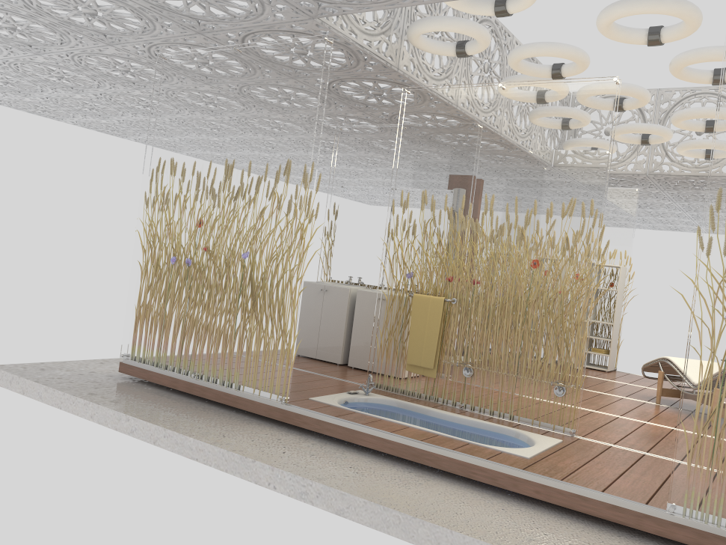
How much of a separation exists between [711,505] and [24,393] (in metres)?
4.77

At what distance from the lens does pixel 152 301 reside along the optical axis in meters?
5.46

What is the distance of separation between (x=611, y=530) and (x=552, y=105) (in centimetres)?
303

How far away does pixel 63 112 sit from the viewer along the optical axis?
402 inches

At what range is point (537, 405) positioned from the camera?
492cm

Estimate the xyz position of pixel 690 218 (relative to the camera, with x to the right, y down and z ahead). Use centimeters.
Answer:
(659, -108, 1332)

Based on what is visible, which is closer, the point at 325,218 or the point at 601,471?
the point at 601,471

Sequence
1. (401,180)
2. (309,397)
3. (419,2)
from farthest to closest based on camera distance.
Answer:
(401,180) → (309,397) → (419,2)

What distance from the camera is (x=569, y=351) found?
481cm

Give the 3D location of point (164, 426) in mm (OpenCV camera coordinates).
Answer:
(-1299, 1003, 4341)

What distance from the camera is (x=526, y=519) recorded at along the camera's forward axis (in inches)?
136

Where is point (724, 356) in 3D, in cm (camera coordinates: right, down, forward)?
(173, 40, 318)

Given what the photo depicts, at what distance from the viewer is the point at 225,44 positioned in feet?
18.9

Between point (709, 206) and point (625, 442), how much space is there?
2.20m

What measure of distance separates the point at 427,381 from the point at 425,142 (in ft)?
6.52

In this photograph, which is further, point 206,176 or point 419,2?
point 206,176

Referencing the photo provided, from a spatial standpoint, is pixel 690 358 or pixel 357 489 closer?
pixel 690 358

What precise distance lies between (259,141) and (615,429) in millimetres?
3554

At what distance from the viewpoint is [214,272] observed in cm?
509

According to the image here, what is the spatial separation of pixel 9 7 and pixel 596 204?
497 centimetres

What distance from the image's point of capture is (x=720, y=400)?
3.18 m

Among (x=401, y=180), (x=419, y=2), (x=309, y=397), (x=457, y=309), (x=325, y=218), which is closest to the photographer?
(x=419, y=2)

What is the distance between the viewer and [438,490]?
3.72 meters
